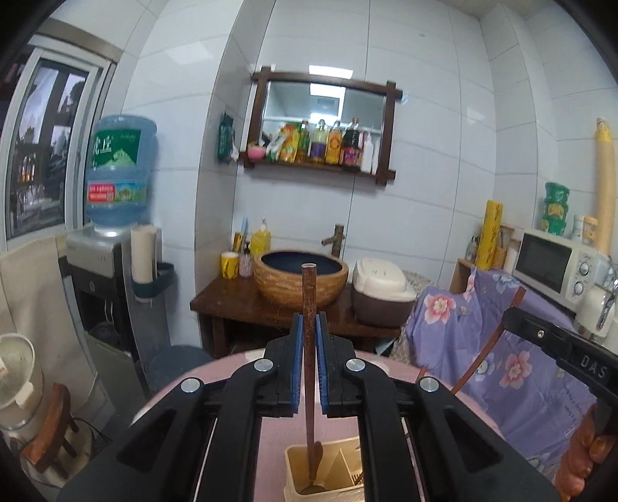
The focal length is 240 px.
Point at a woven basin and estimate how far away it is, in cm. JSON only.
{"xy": [277, 272], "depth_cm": 80.6}
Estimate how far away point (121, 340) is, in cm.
62.6
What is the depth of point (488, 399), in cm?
61.1
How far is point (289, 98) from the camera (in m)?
1.018
